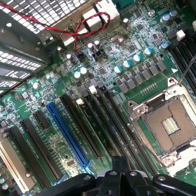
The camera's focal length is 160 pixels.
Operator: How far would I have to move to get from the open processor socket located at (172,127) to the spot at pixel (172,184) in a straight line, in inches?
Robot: 4.8
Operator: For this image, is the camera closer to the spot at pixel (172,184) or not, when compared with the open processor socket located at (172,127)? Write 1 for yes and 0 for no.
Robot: 1
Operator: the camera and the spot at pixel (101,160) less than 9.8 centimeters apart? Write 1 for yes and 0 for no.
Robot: 0
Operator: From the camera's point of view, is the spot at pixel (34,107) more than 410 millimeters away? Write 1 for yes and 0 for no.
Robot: 0
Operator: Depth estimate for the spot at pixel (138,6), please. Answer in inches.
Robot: 7.6
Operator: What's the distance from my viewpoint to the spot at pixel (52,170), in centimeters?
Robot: 20.5
